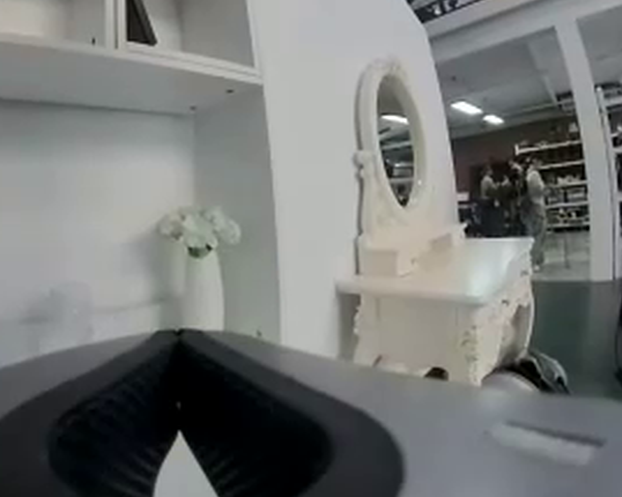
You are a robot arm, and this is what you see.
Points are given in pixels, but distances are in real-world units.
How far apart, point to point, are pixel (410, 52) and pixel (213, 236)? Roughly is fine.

about 189cm

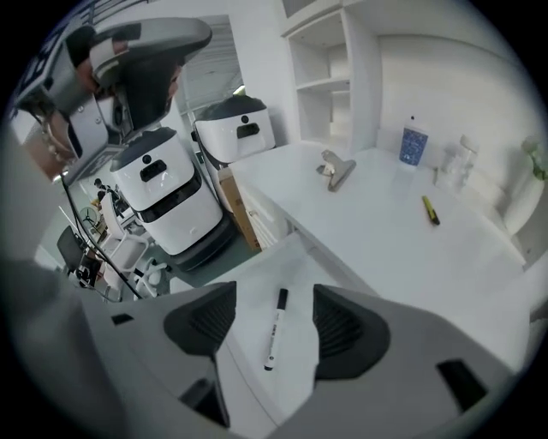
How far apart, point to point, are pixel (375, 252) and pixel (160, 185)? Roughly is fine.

about 100cm

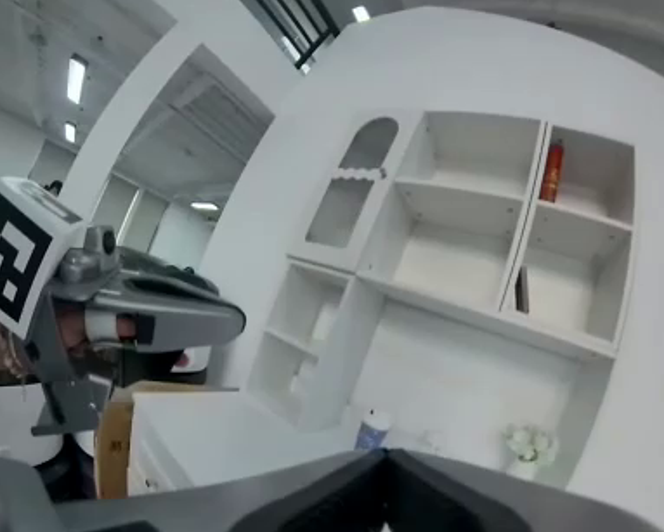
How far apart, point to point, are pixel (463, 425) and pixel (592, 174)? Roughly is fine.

about 95cm

